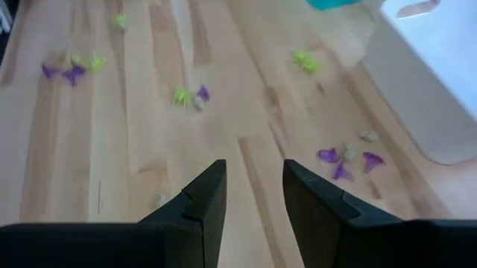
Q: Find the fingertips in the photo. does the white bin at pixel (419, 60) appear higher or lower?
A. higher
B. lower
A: A. higher
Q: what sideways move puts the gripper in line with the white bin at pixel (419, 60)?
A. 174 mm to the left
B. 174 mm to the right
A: B. 174 mm to the right
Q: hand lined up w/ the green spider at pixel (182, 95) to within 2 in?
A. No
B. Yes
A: A. No
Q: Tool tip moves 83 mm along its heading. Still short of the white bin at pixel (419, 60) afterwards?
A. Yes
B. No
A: A. Yes
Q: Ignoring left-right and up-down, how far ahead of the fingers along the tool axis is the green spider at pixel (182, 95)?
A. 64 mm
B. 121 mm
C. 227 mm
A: C. 227 mm
